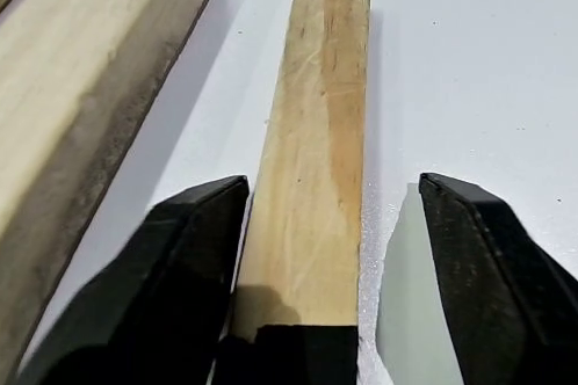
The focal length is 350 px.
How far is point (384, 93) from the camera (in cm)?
11.4
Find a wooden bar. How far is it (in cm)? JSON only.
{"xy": [297, 278], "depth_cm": 7.7}
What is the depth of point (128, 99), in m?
0.100
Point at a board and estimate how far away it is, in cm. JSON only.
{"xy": [45, 110], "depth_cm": 8.3}
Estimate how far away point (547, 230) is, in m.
0.093
